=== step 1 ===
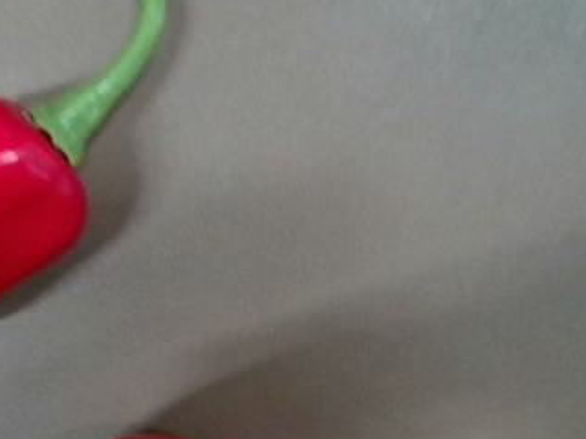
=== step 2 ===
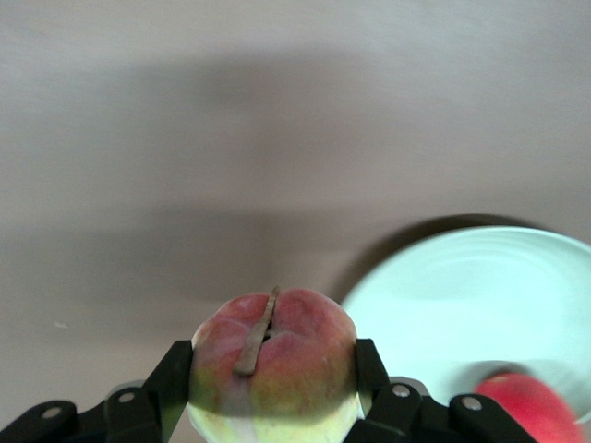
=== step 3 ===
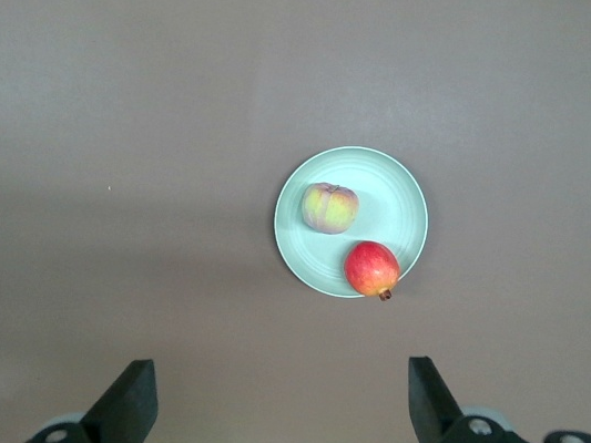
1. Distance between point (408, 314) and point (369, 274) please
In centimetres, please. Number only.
13.3
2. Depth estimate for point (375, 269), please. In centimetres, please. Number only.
58.6
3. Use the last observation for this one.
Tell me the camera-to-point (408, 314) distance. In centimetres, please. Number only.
66.8
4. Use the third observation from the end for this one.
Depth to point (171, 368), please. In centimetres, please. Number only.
19.0
